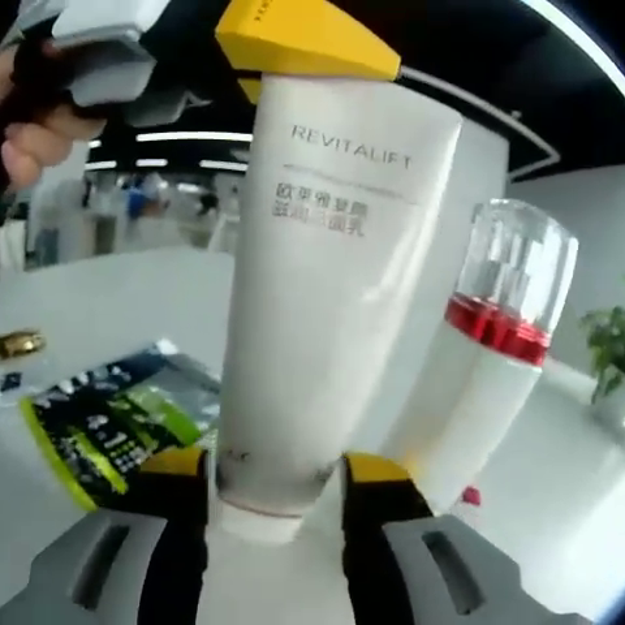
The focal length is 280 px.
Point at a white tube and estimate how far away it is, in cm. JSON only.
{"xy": [352, 155], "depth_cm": 4.9}
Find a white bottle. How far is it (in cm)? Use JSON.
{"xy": [482, 370], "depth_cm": 6.8}
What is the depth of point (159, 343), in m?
0.265
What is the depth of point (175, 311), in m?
0.356
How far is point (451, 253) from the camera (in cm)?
218.5
